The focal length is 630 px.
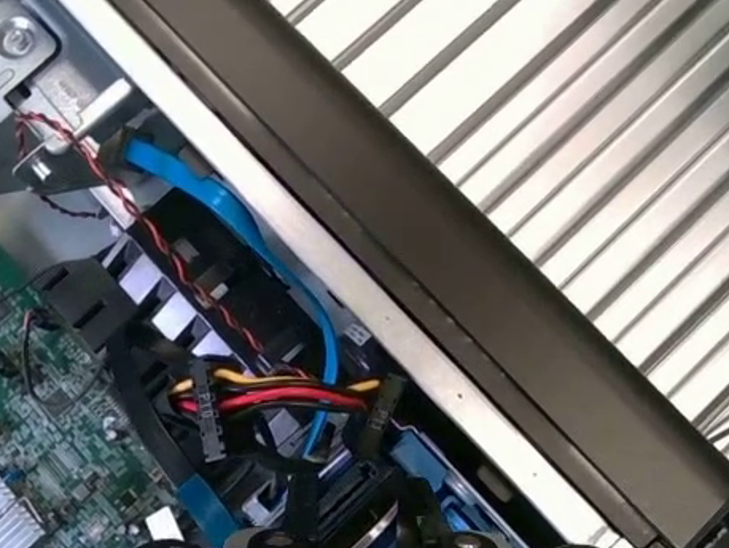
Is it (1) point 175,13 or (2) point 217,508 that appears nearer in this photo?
(2) point 217,508

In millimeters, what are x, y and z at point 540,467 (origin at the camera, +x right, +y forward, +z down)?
(46, 164, 51)

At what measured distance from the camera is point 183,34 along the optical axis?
7.22 inches

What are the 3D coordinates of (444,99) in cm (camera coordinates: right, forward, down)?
(4.6, 37.9, -10.1)

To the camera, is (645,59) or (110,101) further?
(645,59)

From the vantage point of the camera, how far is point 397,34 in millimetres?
385

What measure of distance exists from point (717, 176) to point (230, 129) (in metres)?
0.314

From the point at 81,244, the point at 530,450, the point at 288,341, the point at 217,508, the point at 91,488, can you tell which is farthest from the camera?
the point at 81,244

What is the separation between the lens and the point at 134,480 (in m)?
0.302

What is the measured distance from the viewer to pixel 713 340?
1.185ft

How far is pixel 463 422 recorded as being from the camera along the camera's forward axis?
0.166 meters

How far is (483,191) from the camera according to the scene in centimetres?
36.9

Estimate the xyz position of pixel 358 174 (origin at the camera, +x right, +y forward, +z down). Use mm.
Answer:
(-2, 177, -27)

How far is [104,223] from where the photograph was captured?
0.336 m

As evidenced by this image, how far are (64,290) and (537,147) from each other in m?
0.269

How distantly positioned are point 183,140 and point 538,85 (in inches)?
10.25

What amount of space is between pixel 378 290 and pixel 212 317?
8.8 centimetres

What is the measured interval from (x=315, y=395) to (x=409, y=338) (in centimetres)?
3.6

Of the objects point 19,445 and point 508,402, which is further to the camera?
point 19,445

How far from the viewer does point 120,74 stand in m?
0.189

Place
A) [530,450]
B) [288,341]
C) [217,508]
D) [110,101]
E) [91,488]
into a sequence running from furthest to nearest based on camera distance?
[91,488]
[288,341]
[110,101]
[530,450]
[217,508]

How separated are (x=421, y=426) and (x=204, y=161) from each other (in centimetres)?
9.9

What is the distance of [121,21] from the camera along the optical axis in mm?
185
